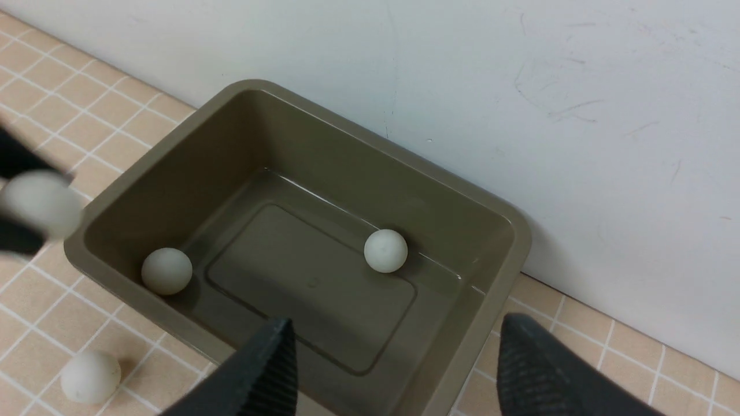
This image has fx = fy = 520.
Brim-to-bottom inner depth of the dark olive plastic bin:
4 in
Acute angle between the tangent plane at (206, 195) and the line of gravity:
11 degrees
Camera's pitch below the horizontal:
54 degrees
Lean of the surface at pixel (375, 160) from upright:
7 degrees
